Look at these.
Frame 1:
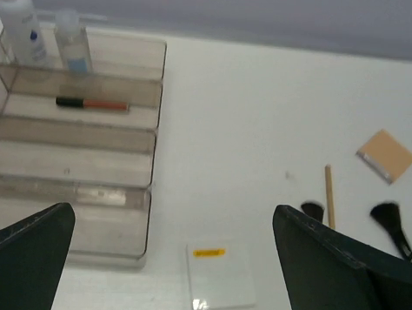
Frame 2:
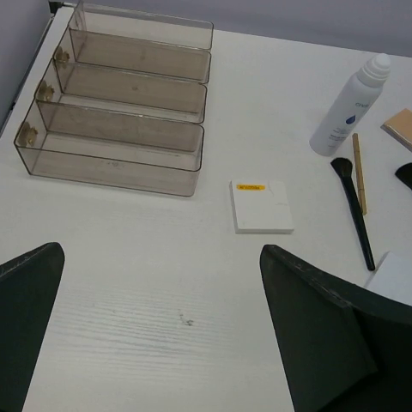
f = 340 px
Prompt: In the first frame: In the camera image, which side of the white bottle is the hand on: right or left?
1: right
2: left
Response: 1

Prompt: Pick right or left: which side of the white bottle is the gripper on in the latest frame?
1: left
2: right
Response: 1

